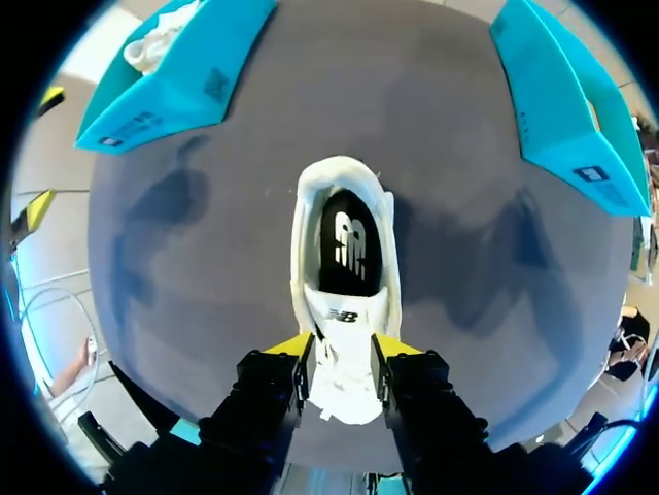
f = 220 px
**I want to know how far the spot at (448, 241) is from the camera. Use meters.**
Looks like 0.224 meters.

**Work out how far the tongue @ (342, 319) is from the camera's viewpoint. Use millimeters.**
130 millimeters.

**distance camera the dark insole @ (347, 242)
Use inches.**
I'd say 7.5 inches.

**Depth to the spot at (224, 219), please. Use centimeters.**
23.9 centimeters, roughly.

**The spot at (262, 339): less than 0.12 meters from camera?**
no

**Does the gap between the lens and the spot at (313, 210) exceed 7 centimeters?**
yes

